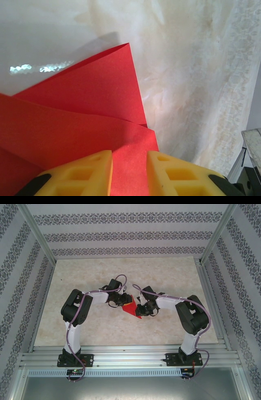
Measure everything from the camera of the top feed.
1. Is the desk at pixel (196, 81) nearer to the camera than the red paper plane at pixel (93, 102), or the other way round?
red paper plane
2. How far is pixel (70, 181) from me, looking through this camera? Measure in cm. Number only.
5.9
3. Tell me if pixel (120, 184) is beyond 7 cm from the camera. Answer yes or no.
Yes
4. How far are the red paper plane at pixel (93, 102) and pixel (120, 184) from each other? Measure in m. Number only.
0.059
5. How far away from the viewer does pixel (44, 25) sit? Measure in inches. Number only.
2.3
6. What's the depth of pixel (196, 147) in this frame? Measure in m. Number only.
0.204
